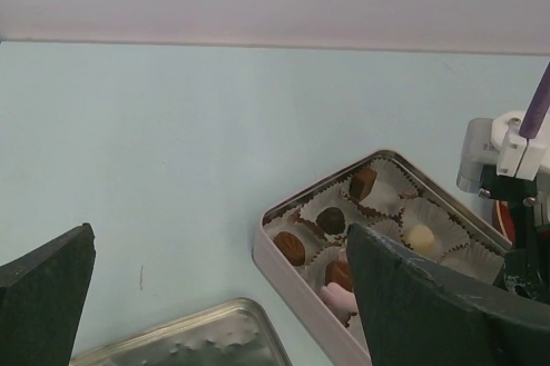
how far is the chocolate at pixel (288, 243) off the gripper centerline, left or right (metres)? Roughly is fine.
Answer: Something like 0.06 m right.
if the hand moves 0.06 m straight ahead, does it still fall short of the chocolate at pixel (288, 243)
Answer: yes
